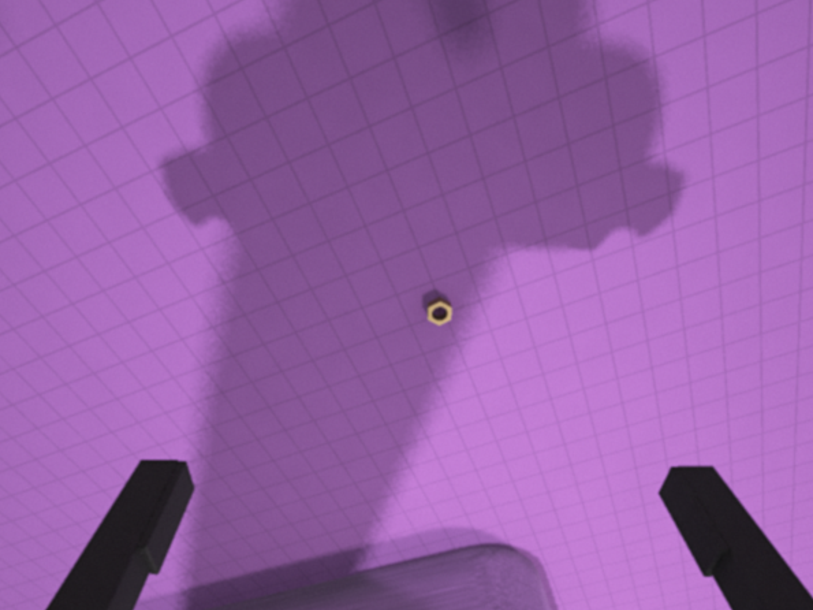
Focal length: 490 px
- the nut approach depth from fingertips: 10.2 cm
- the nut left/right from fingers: right by 1.2 cm
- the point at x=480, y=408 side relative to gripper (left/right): right
